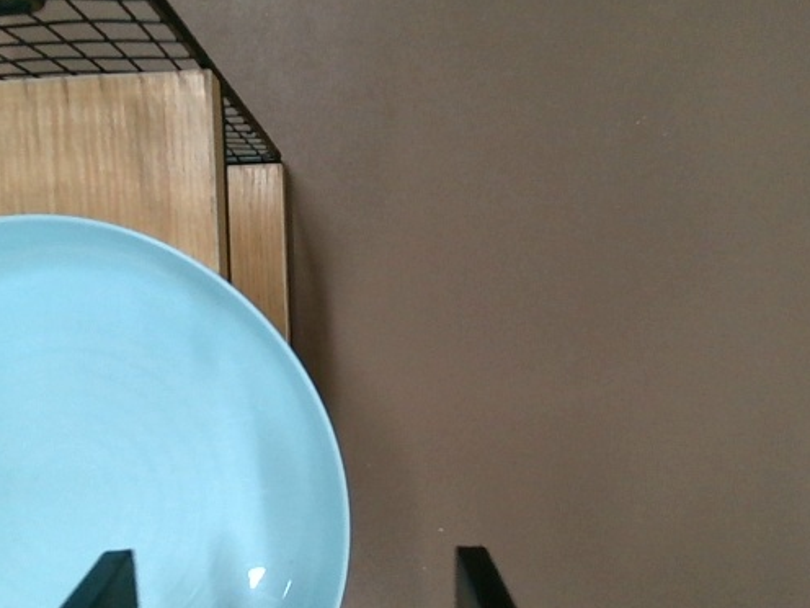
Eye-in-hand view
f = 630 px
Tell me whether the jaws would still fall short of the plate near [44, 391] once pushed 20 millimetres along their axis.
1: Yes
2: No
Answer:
1
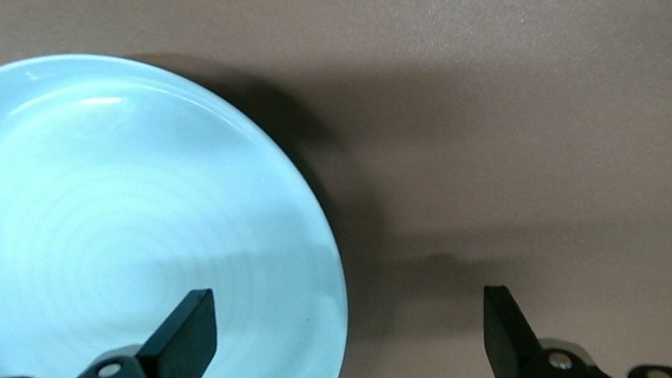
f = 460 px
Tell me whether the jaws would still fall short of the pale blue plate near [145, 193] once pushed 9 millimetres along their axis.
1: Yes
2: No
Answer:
1
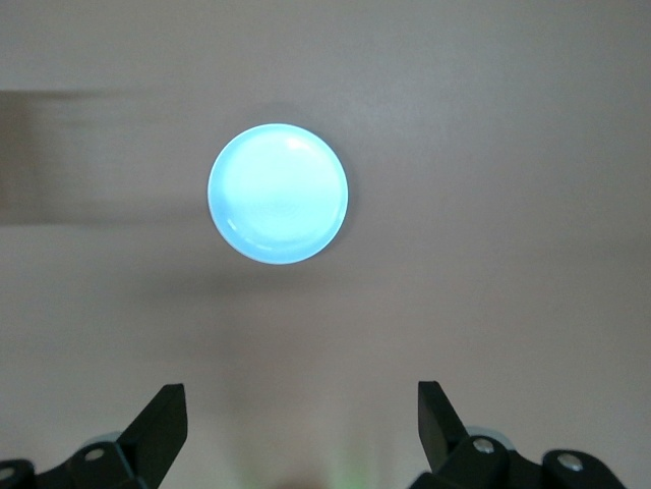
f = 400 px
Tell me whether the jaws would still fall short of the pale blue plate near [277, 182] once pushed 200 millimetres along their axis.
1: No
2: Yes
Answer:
2
